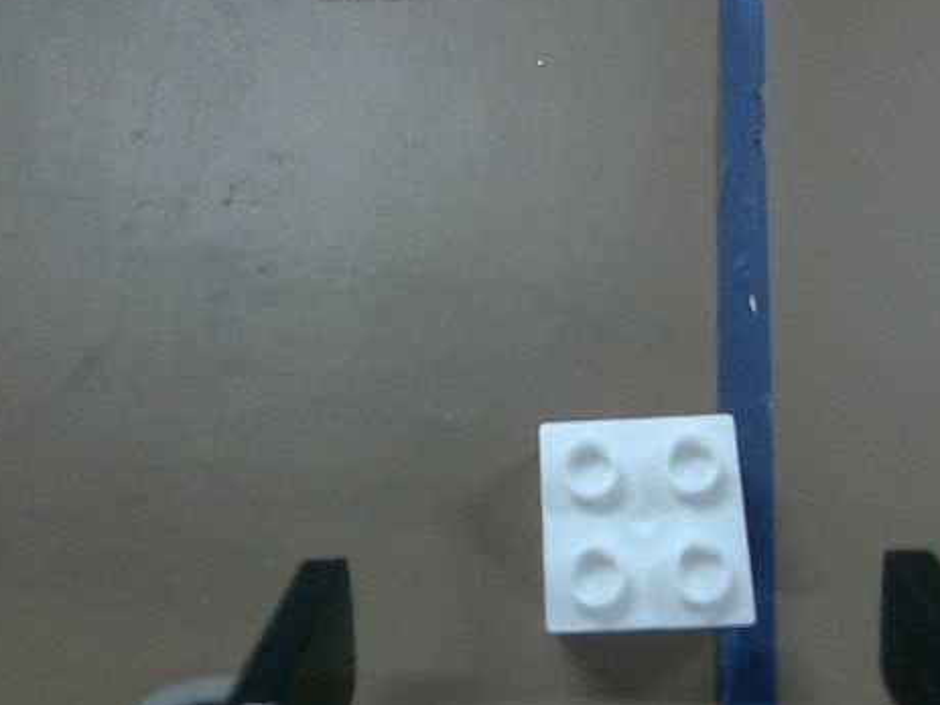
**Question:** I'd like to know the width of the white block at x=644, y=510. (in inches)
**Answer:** 1.2 in.

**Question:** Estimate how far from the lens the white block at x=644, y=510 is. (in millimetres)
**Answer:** 147 mm.

